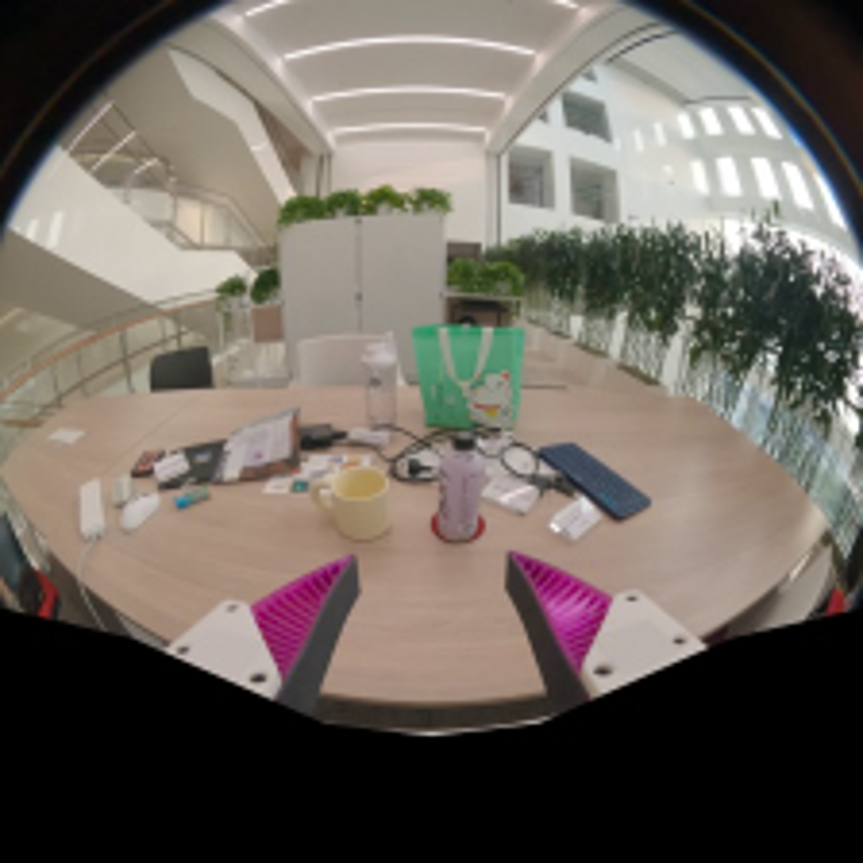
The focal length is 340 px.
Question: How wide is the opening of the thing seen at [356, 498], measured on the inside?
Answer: ~86 mm

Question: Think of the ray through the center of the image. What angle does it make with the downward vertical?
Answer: ~64°

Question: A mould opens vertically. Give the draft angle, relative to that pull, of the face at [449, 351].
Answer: ~2°

